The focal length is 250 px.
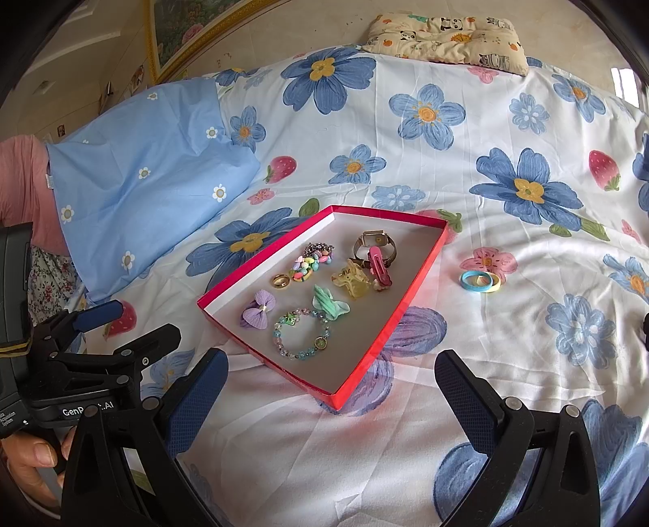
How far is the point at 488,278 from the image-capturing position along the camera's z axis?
0.258 m

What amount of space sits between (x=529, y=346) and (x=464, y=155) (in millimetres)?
469

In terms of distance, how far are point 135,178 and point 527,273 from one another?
3.181 feet

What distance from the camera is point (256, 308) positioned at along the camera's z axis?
26.6cm

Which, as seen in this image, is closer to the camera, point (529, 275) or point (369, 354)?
point (369, 354)

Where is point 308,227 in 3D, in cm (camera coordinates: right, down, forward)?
(-3.4, -8.2, 40.1)

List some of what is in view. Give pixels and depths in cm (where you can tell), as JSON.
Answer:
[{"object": "blue pillow", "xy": [149, 190], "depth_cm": 54.8}, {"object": "red box lid", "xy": [389, 324], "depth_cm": 20.4}, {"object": "pink clip", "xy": [379, 264], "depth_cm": 28.7}, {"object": "small printed cushion", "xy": [446, 32]}]

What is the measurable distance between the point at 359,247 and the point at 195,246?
0.385m

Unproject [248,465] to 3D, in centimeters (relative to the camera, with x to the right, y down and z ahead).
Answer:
(-6.1, 14.0, 14.1)

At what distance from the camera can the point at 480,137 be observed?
1.423ft

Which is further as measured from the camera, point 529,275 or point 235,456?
point 529,275

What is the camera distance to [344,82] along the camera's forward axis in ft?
1.589

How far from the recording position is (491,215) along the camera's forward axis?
0.364 m

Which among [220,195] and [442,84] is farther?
[220,195]

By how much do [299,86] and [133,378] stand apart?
0.729 m

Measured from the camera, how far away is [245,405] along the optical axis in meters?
0.186

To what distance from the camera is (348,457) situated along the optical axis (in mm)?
140

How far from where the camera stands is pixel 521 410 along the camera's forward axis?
5.5 centimetres
